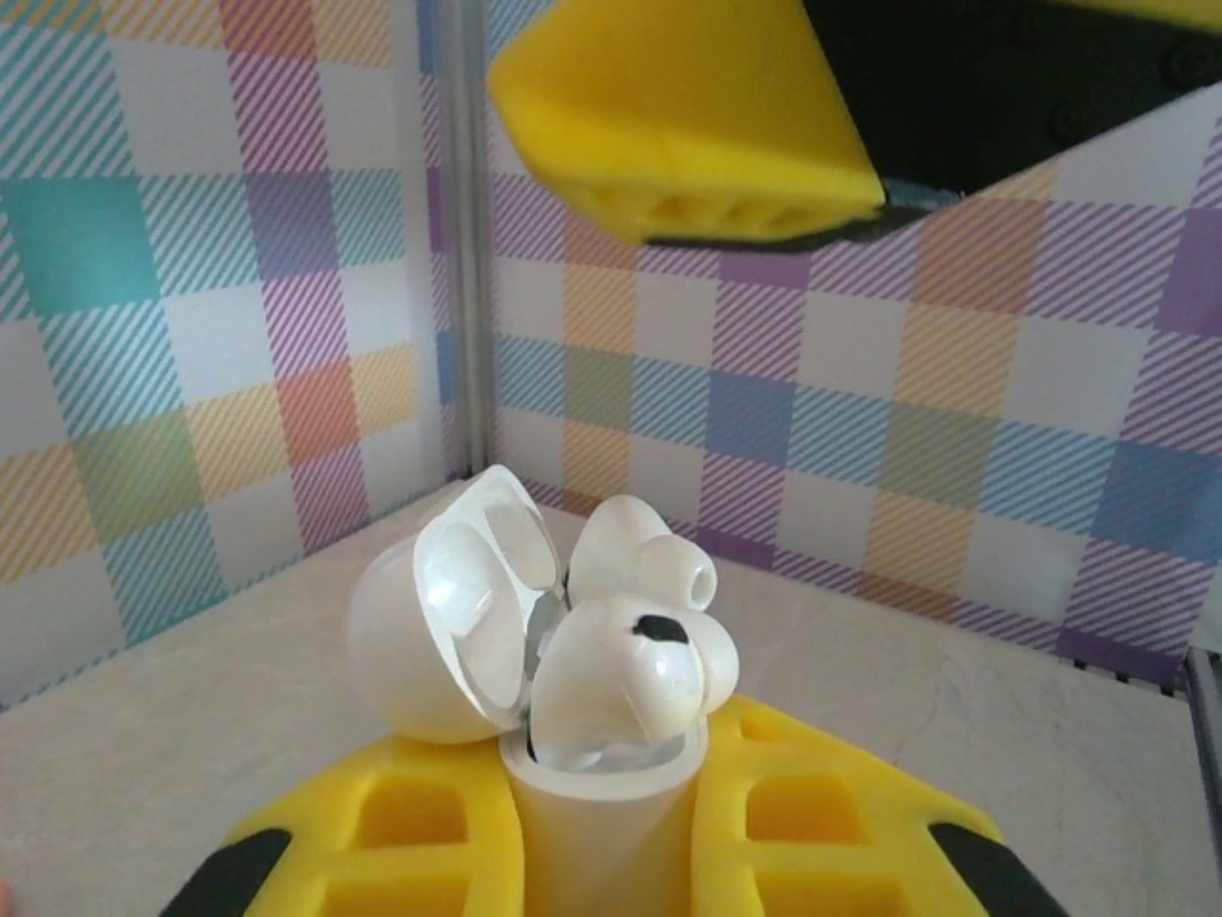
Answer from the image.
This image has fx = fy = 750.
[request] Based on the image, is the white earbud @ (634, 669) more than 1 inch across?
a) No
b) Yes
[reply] a) No
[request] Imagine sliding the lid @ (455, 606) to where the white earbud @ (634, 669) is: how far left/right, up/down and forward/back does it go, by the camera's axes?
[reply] Right by 0.7 inches; down by 0.2 inches; back by 0.3 inches
